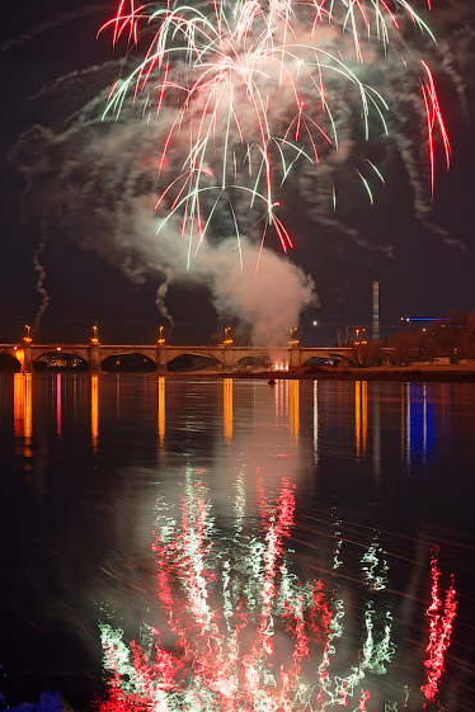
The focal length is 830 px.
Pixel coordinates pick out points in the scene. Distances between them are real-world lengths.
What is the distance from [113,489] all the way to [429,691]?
47.7 feet

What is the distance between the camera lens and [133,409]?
61.3 metres

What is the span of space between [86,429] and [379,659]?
34108 mm

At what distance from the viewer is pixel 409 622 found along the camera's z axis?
991cm

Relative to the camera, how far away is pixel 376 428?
41727 millimetres

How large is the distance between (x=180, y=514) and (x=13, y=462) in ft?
38.1

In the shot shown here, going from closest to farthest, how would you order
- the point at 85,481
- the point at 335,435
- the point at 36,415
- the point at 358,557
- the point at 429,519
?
the point at 358,557, the point at 429,519, the point at 85,481, the point at 335,435, the point at 36,415

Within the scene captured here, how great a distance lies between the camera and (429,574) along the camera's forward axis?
12.3 m

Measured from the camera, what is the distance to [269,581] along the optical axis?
12.0 meters

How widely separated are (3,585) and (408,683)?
21.7 feet

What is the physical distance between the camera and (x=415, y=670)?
8334mm

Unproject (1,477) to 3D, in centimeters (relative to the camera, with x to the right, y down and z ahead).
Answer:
(-662, 348, 2395)

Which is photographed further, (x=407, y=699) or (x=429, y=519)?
(x=429, y=519)

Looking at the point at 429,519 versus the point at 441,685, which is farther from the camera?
the point at 429,519

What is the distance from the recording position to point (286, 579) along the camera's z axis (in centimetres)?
1220

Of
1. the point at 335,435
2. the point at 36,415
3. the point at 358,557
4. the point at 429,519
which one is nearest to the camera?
the point at 358,557

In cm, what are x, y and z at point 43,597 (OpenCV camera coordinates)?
(-265, 333, 1163)

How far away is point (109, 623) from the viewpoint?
10.2m

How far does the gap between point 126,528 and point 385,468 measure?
35.5 feet

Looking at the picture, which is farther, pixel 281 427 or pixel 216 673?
pixel 281 427

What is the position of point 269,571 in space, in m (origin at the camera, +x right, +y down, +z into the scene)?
(0.50, 3.32, 12.68)

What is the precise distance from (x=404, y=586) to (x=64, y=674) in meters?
5.10

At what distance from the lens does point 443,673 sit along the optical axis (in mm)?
8253
